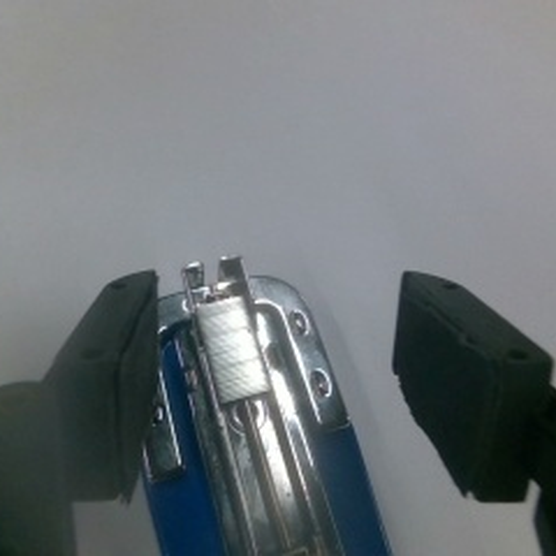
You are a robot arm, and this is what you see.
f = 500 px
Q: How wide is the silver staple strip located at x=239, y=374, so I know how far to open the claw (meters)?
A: Just about 0.011 m.
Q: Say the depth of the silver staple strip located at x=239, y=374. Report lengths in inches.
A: 4.5 in.
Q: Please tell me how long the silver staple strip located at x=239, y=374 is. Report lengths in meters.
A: Around 0.023 m, longest side.
